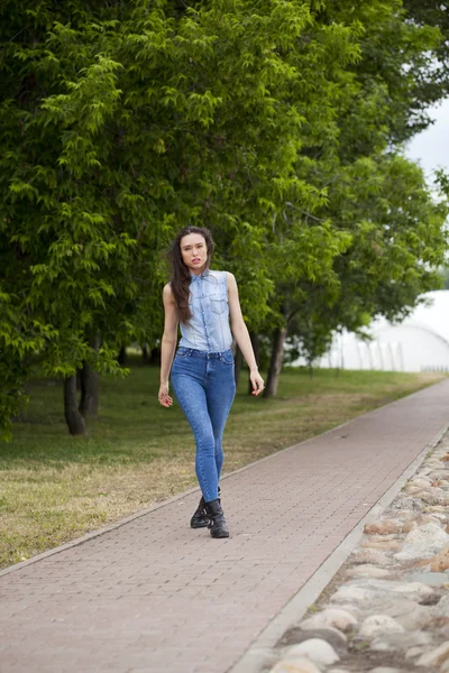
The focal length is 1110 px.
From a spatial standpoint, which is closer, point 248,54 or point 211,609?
point 211,609

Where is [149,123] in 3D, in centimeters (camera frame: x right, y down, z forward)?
(-94, -269, 1402)

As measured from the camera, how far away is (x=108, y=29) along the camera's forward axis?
14.0 m

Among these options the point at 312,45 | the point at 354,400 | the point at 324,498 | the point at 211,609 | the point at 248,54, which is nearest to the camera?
the point at 211,609

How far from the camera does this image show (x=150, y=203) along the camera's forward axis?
14.1 m

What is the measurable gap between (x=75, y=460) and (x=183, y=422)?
8.87 metres

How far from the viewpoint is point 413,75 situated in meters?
23.6

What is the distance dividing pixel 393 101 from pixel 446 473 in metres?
13.6

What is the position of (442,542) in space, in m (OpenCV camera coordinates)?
(1.42, 1.34, 7.19)

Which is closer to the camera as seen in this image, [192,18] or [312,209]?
[192,18]

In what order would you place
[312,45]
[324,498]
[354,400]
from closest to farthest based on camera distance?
1. [324,498]
2. [312,45]
3. [354,400]

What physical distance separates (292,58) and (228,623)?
11153mm

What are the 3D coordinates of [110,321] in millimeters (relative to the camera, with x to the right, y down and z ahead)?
(-1534, -204, 14922)

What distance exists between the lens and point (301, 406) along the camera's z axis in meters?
28.2

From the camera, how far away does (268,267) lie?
17703mm

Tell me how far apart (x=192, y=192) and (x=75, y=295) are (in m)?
2.60

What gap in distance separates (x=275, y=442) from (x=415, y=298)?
2047 centimetres

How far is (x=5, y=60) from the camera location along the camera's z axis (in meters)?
14.1

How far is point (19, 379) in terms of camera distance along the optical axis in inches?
562

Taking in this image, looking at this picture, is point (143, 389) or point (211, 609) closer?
point (211, 609)

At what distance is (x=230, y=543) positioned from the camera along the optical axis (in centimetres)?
728

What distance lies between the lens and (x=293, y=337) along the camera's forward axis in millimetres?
49812

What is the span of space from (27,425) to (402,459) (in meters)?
11.1
